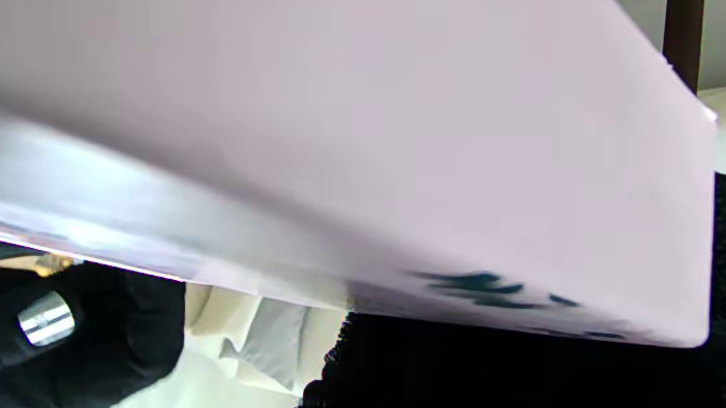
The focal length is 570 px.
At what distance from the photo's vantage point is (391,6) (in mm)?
56

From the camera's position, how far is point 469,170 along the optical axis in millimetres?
63

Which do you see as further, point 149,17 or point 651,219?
point 651,219

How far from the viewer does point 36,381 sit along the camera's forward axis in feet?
0.753

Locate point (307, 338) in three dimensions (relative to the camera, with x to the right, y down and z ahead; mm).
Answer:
(-55, 136, 593)

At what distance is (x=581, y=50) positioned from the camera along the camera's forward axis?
0.073 meters

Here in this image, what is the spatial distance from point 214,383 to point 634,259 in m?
0.730

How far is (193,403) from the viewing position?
749mm

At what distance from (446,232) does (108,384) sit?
0.215 metres

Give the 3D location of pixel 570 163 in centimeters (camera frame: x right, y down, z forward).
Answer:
(2.7, -0.5, 7.2)

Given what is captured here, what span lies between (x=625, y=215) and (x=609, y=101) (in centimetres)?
1.6

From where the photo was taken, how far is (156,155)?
4.8cm

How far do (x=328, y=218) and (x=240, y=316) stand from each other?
67.8 cm

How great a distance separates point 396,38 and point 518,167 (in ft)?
0.073

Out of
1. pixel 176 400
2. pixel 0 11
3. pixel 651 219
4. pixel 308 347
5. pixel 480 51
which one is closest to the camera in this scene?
pixel 0 11

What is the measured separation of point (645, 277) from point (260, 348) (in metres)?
0.608

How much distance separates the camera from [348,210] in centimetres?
5.5

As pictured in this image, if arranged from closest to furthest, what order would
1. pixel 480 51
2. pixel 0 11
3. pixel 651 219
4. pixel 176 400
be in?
pixel 0 11 → pixel 480 51 → pixel 651 219 → pixel 176 400

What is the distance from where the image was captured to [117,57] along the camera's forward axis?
0.045 m

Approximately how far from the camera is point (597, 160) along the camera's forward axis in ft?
0.247

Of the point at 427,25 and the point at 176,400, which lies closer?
the point at 427,25

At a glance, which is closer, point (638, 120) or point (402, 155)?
point (402, 155)

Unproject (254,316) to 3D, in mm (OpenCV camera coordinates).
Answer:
(-124, 130, 681)
